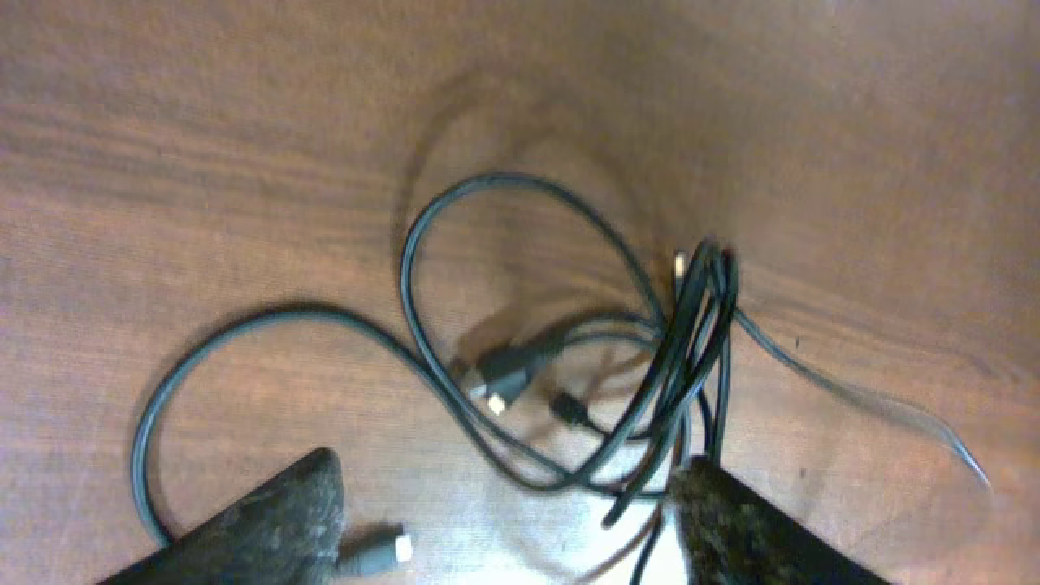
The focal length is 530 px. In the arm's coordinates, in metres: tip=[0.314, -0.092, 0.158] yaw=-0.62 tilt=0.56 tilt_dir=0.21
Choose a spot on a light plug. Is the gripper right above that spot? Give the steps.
Light plug: pixel (385, 550)
Spot straight below the gripper: (378, 345)
Offset right in the picture ≈ 0.002 m
Offset up in the picture ≈ -0.101 m
Picture right, in the arm's axes = (cos(yaw), sin(yaw)) = (cos(-0.62), sin(-0.62)) = (0.814, -0.581)
Picture up, in the arm's axes = (-sin(yaw), cos(yaw)) = (0.581, 0.814)
Move = offset right · picture right + offset up · picture up = 0.002 · (0.814, -0.581) + (-0.101) · (0.581, 0.814) = (-0.057, -0.083) m
Goal = tip + move = (0.314, -0.092) + (-0.057, -0.083) = (0.257, -0.175) m
Length of the move = √((-0.057)² + (-0.083)²) = 0.101 m
Lined up (within 0.02 m)? 0.101 ≥ 0.02, so no
